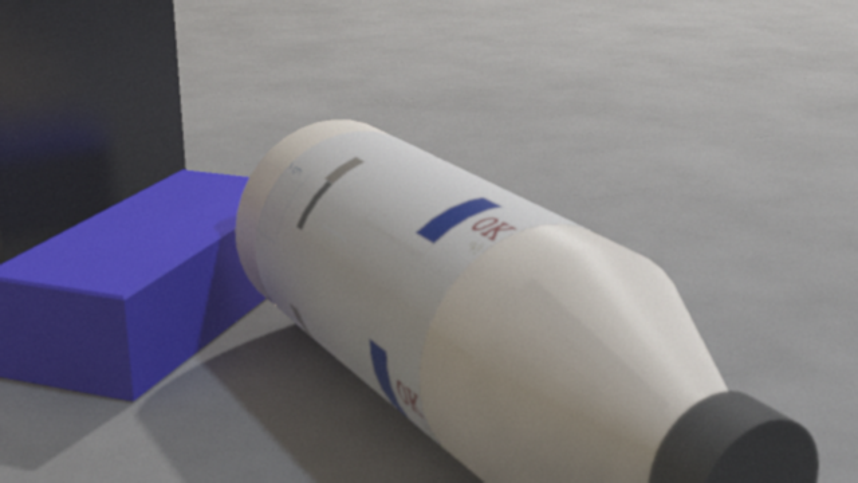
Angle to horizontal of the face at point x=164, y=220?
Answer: 0 degrees
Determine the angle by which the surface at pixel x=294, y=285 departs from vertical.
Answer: 2 degrees
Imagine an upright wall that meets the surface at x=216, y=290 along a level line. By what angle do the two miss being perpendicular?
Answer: 90 degrees
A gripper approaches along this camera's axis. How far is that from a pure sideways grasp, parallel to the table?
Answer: 20 degrees
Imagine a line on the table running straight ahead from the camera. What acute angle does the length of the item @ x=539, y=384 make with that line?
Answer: 30 degrees
